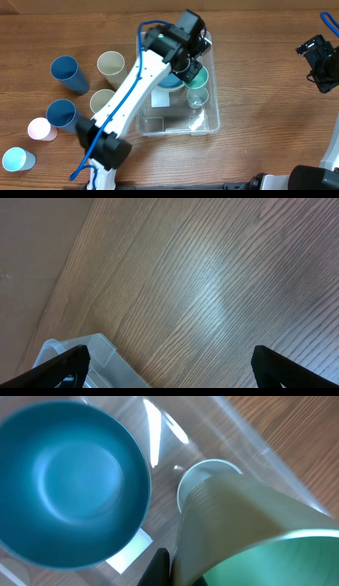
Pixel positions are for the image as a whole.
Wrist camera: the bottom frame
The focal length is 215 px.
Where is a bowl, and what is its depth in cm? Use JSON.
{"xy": [62, 484], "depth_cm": 26.7}
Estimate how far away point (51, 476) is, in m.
0.264
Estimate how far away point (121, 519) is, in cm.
25.8
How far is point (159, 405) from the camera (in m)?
0.304
